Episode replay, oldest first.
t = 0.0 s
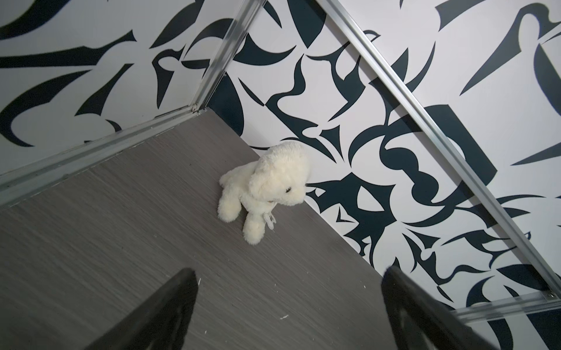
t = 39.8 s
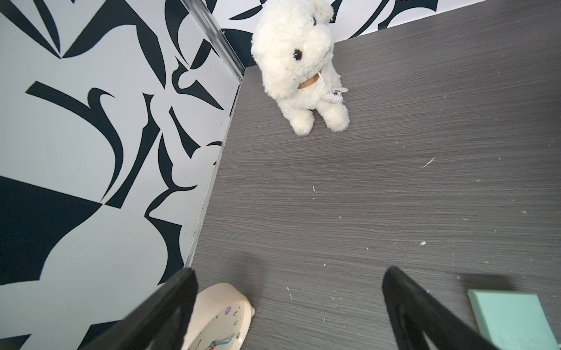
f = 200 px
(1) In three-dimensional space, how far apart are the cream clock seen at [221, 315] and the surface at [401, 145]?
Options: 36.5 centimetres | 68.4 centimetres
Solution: 36.5 centimetres
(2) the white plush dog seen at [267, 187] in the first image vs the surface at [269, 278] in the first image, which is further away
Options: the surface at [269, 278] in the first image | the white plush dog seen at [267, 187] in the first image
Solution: the surface at [269, 278] in the first image
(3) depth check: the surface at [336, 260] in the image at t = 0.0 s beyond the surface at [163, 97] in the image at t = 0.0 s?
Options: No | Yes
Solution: Yes
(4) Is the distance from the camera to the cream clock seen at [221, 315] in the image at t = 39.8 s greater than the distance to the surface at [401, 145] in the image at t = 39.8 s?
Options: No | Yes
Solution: No
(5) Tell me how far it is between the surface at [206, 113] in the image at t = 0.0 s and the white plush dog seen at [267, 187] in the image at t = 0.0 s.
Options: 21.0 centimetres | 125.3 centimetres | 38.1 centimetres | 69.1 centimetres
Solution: 38.1 centimetres
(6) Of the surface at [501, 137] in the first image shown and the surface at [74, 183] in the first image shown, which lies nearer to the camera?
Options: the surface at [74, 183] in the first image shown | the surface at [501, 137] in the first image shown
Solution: the surface at [74, 183] in the first image shown
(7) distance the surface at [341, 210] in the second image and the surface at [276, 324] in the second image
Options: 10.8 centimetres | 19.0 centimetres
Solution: 19.0 centimetres
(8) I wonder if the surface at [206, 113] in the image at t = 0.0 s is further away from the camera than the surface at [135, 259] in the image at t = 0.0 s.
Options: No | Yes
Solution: Yes
